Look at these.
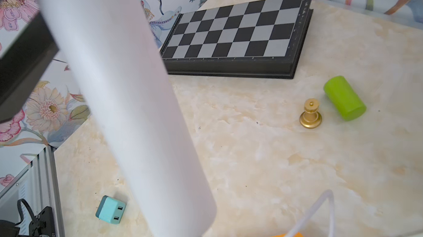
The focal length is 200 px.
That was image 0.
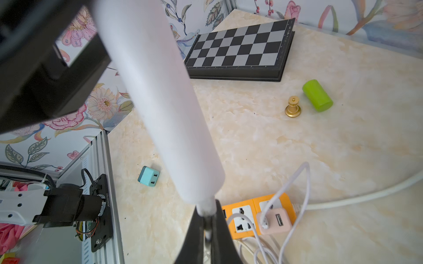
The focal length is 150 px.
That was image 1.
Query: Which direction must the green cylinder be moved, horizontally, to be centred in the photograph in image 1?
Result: left
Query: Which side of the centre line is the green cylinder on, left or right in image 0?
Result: right
